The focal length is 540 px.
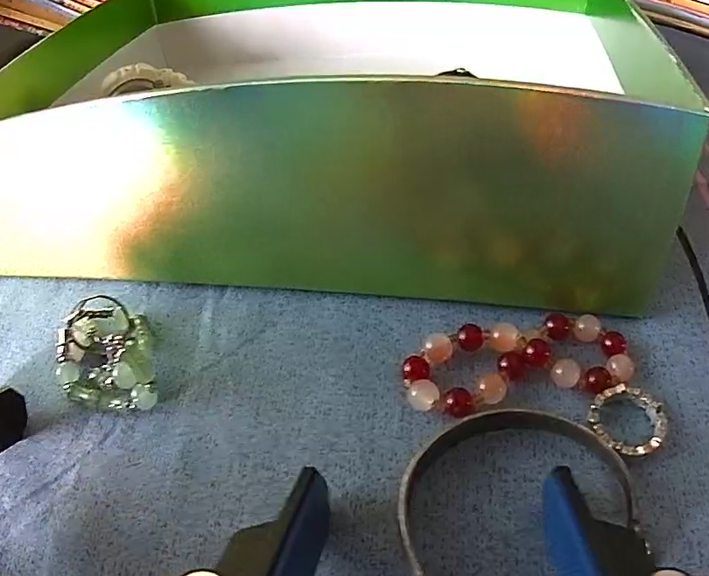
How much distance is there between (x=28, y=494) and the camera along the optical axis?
13.3 cm

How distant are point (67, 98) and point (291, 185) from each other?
0.194 meters

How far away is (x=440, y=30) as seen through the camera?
0.936 feet

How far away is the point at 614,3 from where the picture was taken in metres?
0.190

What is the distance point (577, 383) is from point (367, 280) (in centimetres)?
6.9

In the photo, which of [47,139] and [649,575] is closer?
[649,575]

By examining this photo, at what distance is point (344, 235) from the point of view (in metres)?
0.152

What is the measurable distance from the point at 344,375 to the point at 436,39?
224mm

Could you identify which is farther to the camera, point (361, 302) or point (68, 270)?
point (68, 270)

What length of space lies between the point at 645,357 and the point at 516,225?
5.6cm

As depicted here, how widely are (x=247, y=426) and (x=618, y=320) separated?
114 mm

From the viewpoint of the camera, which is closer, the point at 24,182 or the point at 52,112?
the point at 52,112

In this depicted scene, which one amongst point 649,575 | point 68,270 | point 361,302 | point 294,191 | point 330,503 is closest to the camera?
point 649,575

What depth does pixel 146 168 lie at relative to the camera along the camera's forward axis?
147mm

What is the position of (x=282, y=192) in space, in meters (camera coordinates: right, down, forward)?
(-0.020, -0.026, 0.144)

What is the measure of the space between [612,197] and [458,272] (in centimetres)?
4.9

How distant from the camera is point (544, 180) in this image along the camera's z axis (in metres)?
0.124

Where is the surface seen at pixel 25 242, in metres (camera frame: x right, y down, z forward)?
(-0.130, -0.021, 0.183)

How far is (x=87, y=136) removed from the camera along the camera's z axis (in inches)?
5.58

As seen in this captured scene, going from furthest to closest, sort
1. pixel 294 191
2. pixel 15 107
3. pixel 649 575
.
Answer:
pixel 15 107, pixel 294 191, pixel 649 575

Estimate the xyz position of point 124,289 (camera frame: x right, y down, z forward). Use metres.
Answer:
(-0.086, -0.001, 0.189)

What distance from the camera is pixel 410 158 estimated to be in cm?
12.9

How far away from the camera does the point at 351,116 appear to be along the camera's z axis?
0.124m
